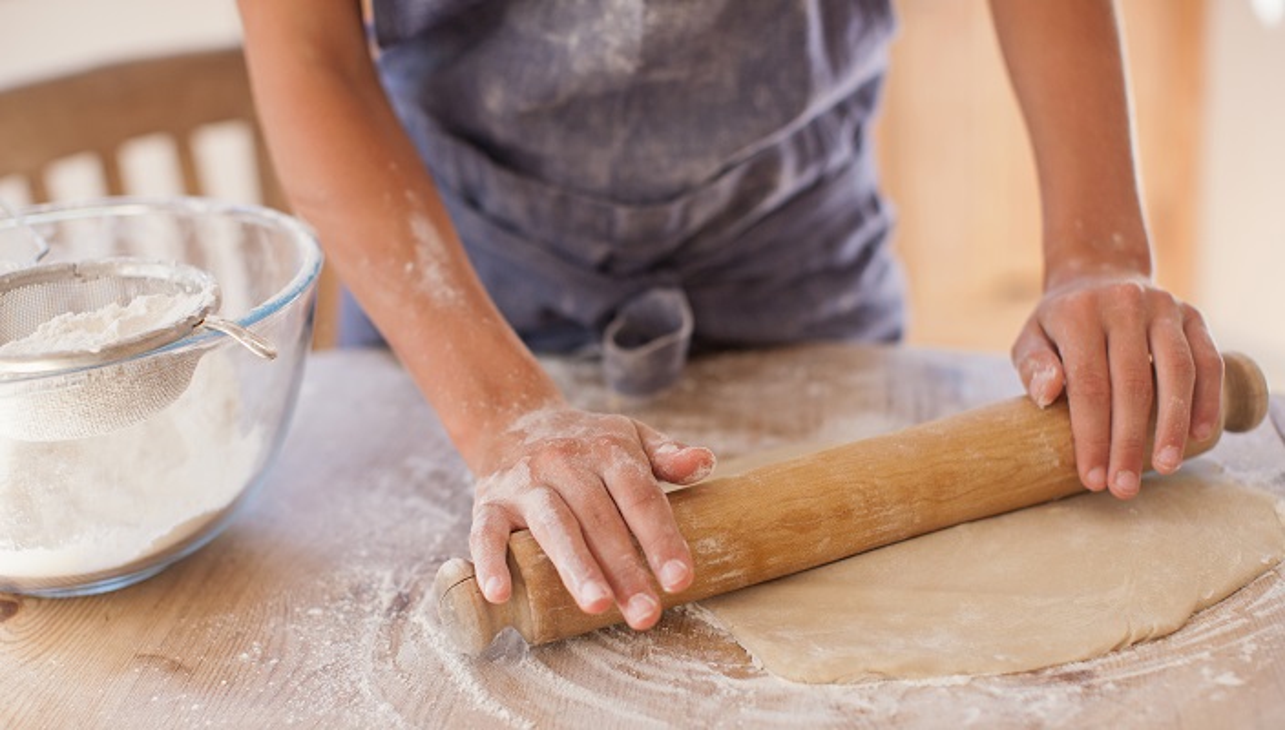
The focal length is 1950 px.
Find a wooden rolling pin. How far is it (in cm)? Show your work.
Location: (827, 508)
Endpoints: (448, 617), (1265, 384)
Span in the image = sqrt((1265 - 448)^2 + (617 - 384)^2) = 850 px
Physical span ≈ 40.0 cm
Depth = focal length * physical span / span in the image = 1950 * 40.0 / 850 = 91.8 cm
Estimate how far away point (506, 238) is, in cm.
117.6
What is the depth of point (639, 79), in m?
1.112
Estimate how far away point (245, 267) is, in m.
1.107
